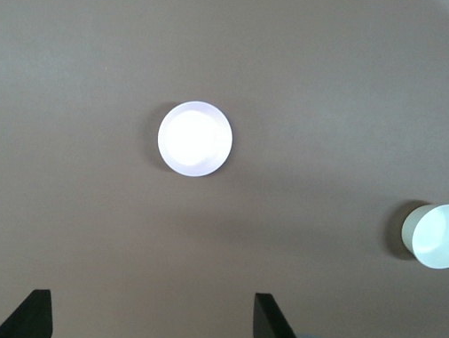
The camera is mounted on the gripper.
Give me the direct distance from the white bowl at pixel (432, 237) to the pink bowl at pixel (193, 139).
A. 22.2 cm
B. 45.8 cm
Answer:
B
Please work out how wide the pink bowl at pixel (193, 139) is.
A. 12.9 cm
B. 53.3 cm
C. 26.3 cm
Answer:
A
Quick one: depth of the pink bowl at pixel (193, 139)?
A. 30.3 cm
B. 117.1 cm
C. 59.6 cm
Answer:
C
